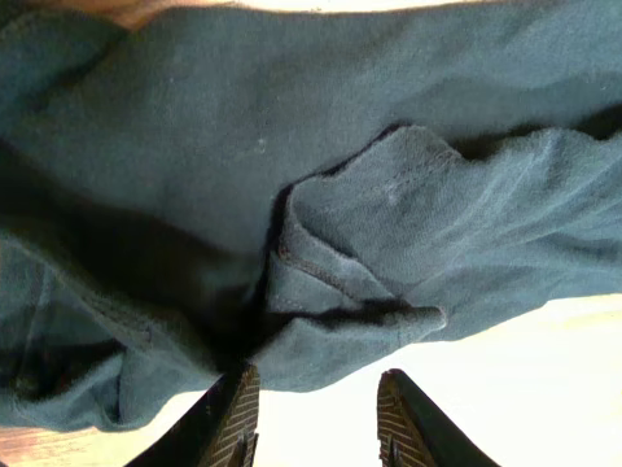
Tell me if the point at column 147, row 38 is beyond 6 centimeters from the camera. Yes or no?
yes
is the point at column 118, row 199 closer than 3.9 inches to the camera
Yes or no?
no
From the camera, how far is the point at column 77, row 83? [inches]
about 4.9 inches
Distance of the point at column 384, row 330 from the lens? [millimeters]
about 190 millimeters
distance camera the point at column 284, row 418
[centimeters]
about 24.4 centimeters
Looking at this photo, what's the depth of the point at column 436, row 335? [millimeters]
about 220 millimeters
